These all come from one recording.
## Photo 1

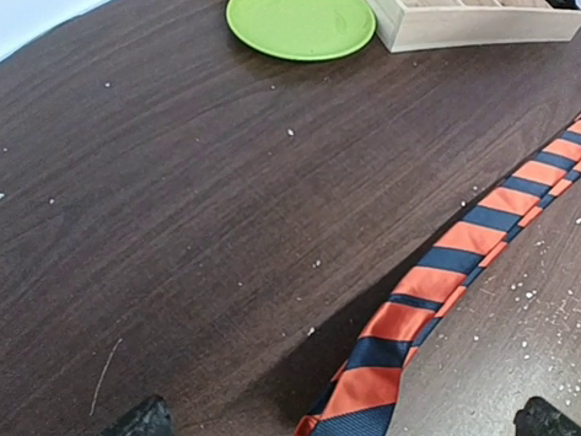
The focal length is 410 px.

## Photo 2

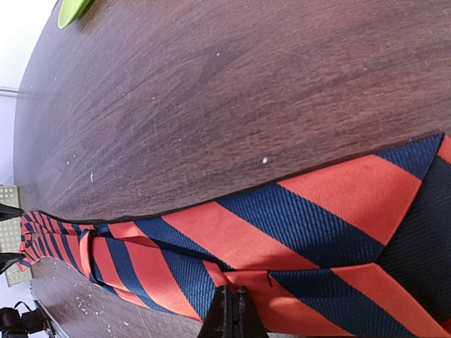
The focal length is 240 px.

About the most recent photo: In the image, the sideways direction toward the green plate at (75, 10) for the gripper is left.
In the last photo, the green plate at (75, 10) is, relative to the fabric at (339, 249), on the left.
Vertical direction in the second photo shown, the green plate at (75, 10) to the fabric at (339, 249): down.
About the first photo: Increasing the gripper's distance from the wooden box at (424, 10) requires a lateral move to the left.
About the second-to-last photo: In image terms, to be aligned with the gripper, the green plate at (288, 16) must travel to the right.
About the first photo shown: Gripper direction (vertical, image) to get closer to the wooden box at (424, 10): up.
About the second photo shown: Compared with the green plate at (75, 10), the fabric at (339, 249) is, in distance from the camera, closer.
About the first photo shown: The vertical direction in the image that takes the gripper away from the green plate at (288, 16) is down.
